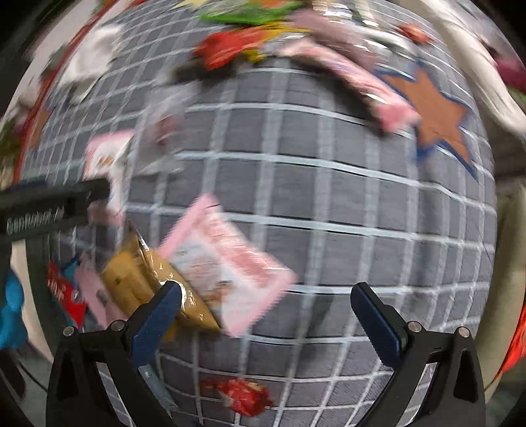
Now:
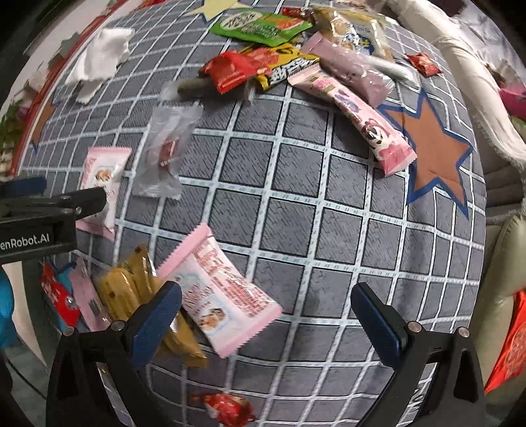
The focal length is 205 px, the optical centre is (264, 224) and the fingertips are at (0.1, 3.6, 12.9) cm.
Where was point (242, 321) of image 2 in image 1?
[253, 293]
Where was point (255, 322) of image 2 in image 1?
[266, 294]
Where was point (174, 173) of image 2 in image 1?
[172, 148]
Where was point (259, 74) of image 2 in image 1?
[249, 49]
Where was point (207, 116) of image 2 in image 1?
[201, 93]
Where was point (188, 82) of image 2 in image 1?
[179, 65]
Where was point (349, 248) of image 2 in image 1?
[358, 209]
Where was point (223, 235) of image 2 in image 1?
[226, 204]
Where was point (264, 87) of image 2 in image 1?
[256, 61]
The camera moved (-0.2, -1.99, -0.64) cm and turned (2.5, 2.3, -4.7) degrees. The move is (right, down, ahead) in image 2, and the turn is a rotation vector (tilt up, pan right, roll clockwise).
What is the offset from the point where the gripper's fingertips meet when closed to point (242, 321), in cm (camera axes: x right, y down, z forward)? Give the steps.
In image 1: (253, 293)
Lens distortion: too large to triangulate
Depth by eye ≈ 14.8 cm
Right of the camera ≈ -1.7 cm
Down from the camera ≈ 7.6 cm
From the fingertips = (right, down, depth) - fingertips = (-1.7, 7.6, 14.8) - (0.1, 3.6, 12.9) = (-1.8, 4.0, 1.9) cm
Is that point where the fingertips would close? no
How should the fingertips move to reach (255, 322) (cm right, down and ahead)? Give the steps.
In image 1: (266, 294)
Lens distortion: too large to triangulate
Depth by eye ≈ 14.8 cm
Right of the camera ≈ -0.7 cm
Down from the camera ≈ 7.7 cm
From the fingertips = (right, down, depth) - fingertips = (-0.7, 7.7, 14.8) - (0.1, 3.6, 12.9) = (-0.8, 4.1, 1.9) cm
Is that point where the fingertips would close? no
